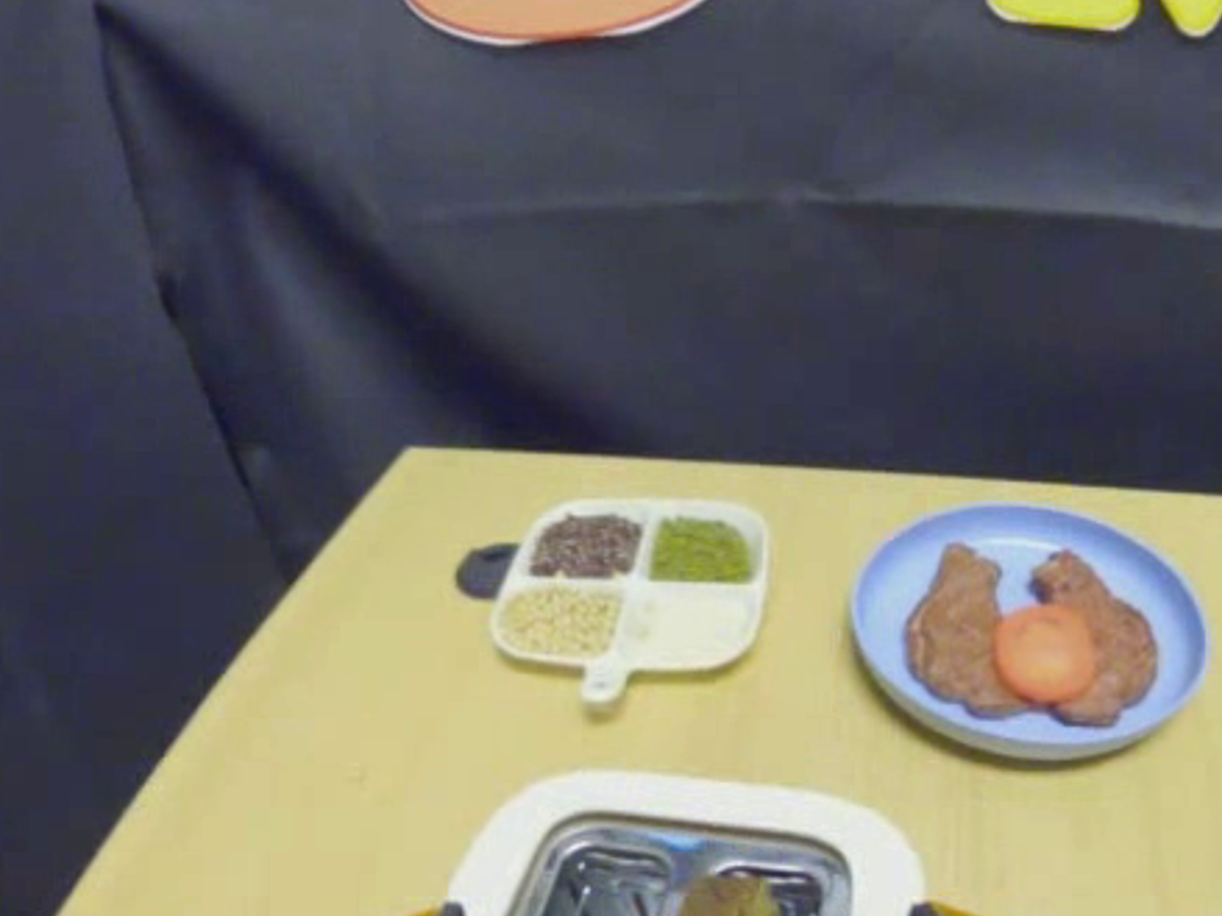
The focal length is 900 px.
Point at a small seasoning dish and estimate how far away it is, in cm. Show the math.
Location: (638, 569)
Edge pixels: (496, 602), (764, 602)
Size in pixels = 764 − 496 = 268 px
Physical size ≈ 16.0 cm
Distance from the camera = focal length × physical size ÷ size in pixels = 900 × 16.0 ÷ 268 = 53.7 cm
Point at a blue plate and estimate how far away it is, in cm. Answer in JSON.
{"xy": [1011, 535], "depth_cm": 55.7}
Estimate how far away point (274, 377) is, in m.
0.775
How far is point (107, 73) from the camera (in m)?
0.546
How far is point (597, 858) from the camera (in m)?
0.228
